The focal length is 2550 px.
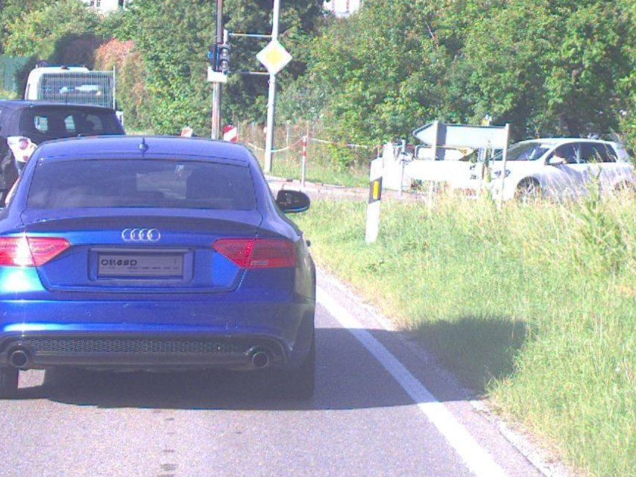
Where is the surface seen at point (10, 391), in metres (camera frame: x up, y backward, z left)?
(-0.77, -12.95, 1.56)

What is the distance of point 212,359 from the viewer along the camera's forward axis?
40.4ft

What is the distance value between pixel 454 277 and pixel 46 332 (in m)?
8.41

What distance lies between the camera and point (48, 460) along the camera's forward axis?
36.7ft

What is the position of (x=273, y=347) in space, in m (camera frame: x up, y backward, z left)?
(-0.52, -12.36, 0.22)

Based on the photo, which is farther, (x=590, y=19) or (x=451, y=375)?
(x=590, y=19)

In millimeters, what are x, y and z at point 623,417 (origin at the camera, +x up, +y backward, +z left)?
(-818, -11775, -1402)

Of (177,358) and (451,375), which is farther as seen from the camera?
(451,375)

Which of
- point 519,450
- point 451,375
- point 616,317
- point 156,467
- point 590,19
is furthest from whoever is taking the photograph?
point 590,19

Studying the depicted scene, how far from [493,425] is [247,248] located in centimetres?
153

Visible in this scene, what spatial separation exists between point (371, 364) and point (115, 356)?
360 cm

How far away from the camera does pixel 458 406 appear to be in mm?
13467

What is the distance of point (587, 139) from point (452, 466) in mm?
40101

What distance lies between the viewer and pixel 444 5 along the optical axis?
2514 inches

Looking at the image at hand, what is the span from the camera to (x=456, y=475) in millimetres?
10997

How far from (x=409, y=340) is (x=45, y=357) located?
5.34 meters

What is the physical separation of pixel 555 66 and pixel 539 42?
2.00 ft

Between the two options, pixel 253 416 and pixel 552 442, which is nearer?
pixel 552 442

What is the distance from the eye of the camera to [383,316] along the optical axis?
767 inches

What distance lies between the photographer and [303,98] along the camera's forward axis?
235 feet

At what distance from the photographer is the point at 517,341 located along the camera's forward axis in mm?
15707

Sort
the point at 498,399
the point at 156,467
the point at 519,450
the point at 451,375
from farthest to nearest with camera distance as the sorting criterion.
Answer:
the point at 451,375 → the point at 498,399 → the point at 519,450 → the point at 156,467

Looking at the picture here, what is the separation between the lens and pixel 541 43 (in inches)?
2133
